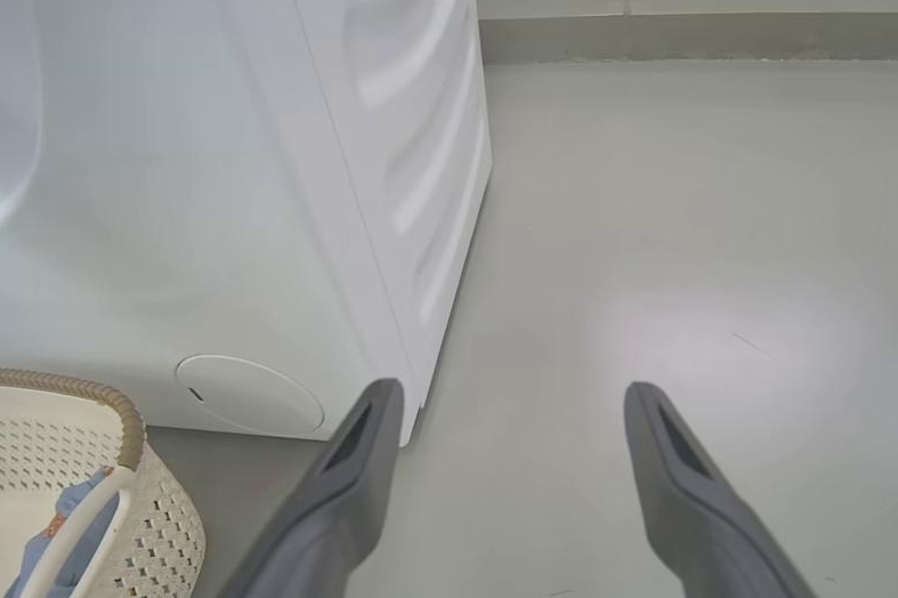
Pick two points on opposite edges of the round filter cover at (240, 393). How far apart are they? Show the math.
Actual size ~ 10.8 cm
Edge pixels: (174, 374), (325, 419)
Size in the image = sqrt((325 - 174)**2 + (419 - 374)**2) = 158 px
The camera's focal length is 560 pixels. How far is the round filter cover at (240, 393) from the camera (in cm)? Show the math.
Depth = focal length * actual size / size in the image = 560 * 10.8 / 158 = 38.3 cm
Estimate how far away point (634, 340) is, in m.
0.502
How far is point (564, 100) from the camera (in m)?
0.815
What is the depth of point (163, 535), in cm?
34.1
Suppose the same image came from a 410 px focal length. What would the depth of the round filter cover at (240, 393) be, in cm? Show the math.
Depth = focal length * actual size / size in the image = 410 * 10.8 / 158 = 28.0 cm
